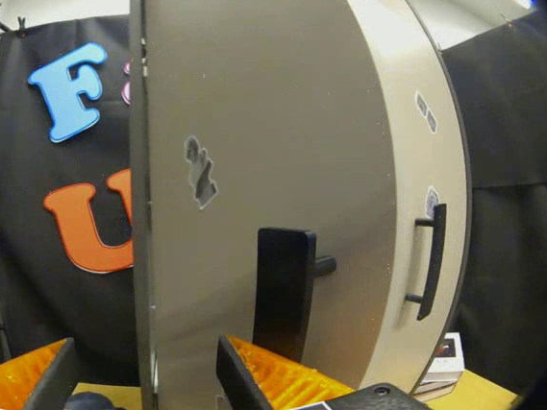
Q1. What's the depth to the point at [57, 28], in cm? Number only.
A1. 74.6

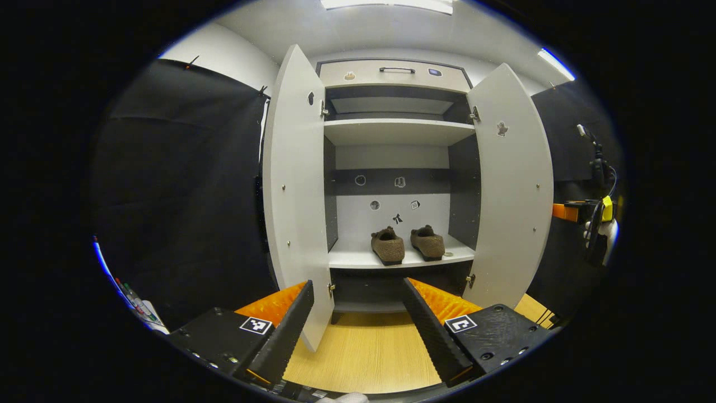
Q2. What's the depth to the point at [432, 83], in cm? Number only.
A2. 40.5

